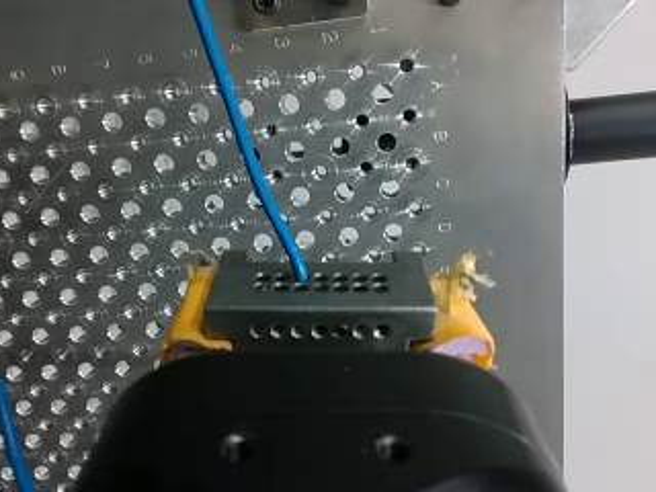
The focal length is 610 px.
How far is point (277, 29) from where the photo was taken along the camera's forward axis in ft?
0.84

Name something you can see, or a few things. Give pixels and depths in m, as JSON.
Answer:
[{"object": "connector", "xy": [316, 300], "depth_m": 0.117}]

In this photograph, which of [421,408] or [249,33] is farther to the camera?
[249,33]

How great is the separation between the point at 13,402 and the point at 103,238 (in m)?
0.11

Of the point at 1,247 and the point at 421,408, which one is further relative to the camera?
the point at 1,247

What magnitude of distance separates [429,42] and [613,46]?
0.293 feet

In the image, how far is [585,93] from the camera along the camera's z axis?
28.5cm

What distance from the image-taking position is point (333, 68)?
0.854 feet

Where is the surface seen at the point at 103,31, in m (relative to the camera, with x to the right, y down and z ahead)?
(-0.097, -0.092, 0.266)

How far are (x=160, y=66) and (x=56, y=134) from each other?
0.196 feet

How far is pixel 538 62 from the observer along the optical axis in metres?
0.25

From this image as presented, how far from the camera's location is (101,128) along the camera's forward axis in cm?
27.8

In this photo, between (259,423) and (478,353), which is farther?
(478,353)

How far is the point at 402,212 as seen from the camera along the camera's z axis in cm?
27.4

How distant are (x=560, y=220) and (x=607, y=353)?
9.5 cm

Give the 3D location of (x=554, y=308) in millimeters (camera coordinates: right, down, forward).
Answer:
(102, 28, 279)

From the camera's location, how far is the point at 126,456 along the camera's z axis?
0.238ft

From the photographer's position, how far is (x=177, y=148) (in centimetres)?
27.7
